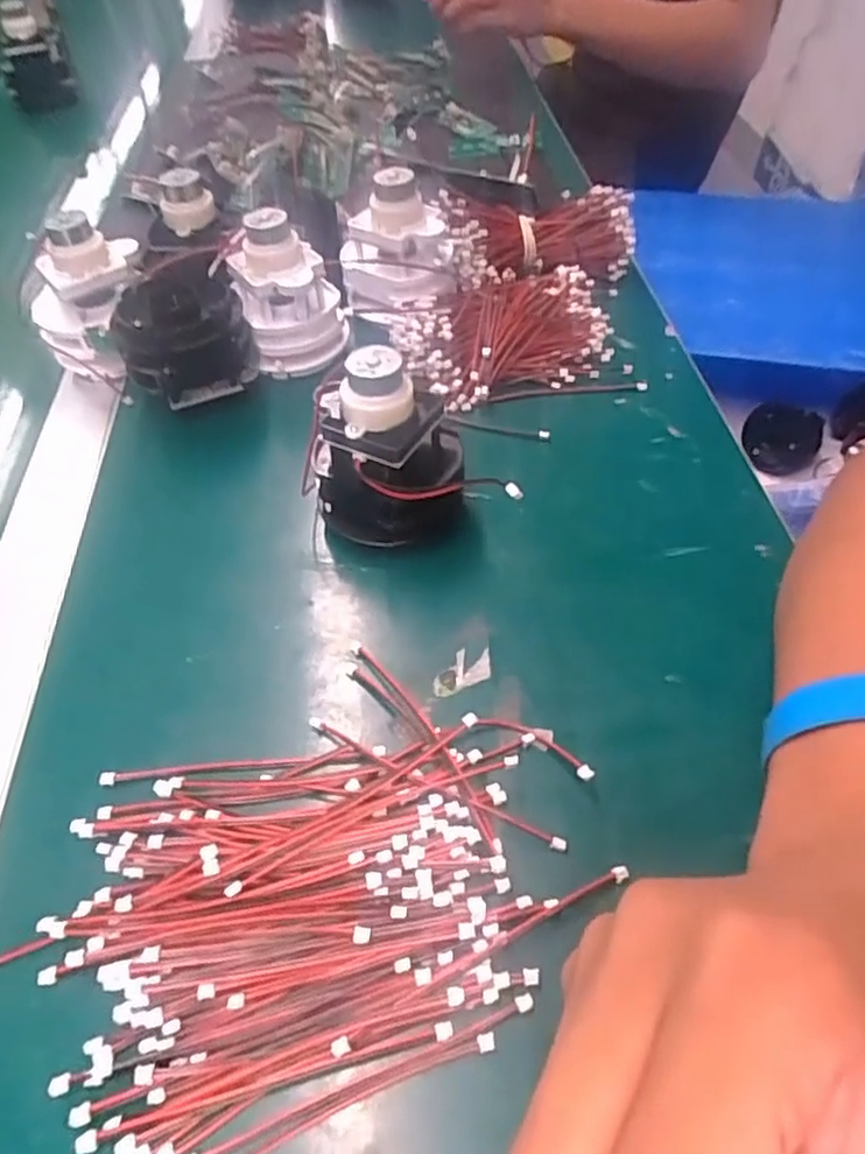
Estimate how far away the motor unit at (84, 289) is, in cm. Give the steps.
Edges: (83, 211), (66, 370)
Actual size ≈ 9.4 cm
Apparent size = √((83 − 66)² + (370 − 211)²) = 160 px
Focal length ≈ 730 px
Distance = focal length × actual size ÷ apparent size = 730 × 9.4 ÷ 160 = 42.9 cm
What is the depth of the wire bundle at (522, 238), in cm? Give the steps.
Edges: (451, 240), (636, 232)
Actual size ≈ 12.4 cm
Apparent size = √((636 − 451)² + (240 − 232)²) = 185 px
Distance = focal length × actual size ÷ apparent size = 730 × 12.4 ÷ 185 = 48.9 cm
